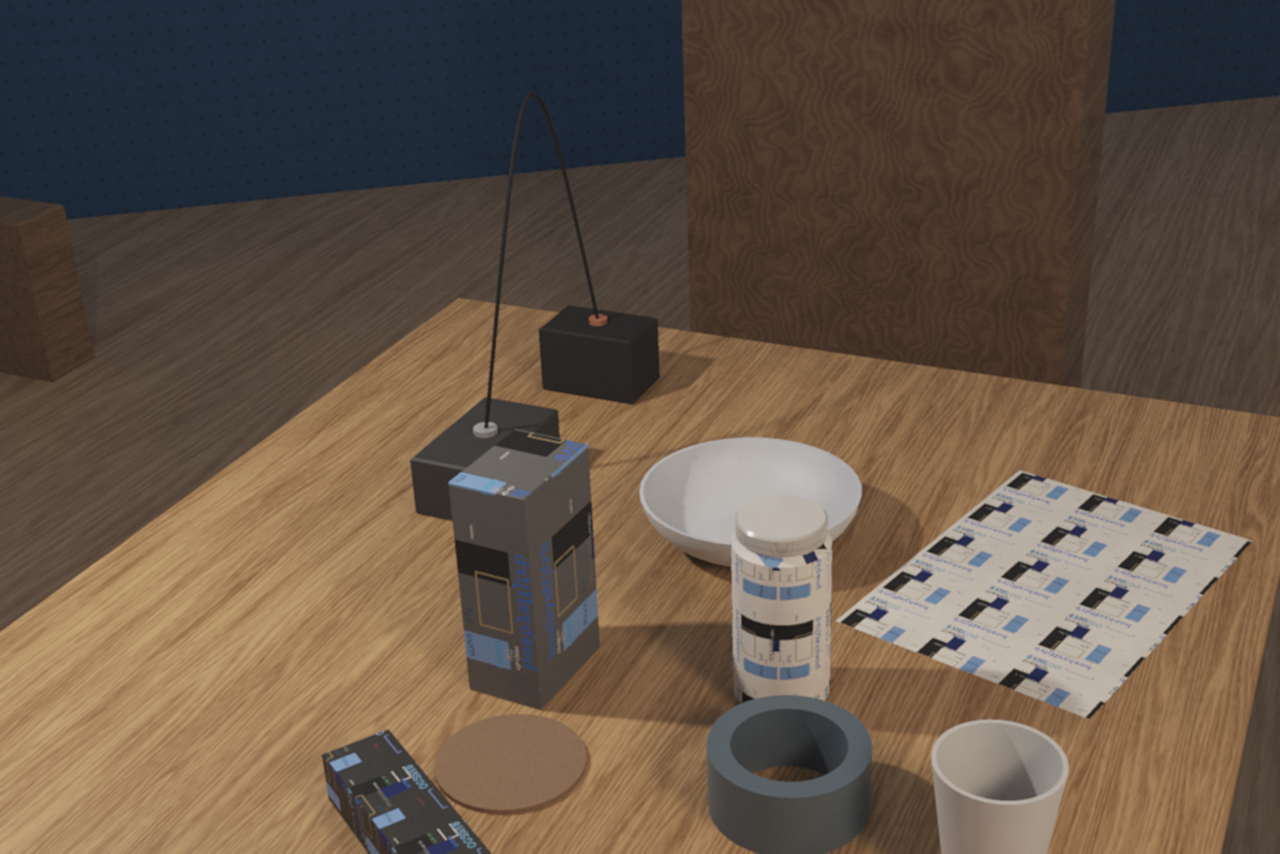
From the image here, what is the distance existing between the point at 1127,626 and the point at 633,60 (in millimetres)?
3150

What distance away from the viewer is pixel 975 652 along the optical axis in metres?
1.245

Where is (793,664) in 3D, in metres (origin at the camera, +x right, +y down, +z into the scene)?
(0.106, 0.164, 1.155)

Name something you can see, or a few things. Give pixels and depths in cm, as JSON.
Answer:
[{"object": "box", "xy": [526, 566], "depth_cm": 114.7}, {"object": "bowl", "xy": [738, 477], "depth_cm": 146.0}]

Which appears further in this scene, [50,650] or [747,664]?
[50,650]

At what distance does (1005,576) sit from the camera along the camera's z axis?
1.336m

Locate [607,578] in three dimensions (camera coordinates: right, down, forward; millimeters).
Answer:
(-26, 123, 1356)

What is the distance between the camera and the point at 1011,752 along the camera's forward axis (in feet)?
3.346

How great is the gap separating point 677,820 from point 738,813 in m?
0.053

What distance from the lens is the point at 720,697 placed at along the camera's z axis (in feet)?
3.960

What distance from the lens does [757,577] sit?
3.705 feet

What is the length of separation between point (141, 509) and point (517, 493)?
1808mm

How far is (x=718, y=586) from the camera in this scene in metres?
1.339

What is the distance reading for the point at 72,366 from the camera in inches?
129.06

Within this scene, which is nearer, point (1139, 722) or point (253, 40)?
point (1139, 722)

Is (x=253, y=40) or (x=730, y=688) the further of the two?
(x=253, y=40)

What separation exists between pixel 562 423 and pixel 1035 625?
526mm

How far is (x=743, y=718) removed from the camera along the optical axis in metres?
1.105
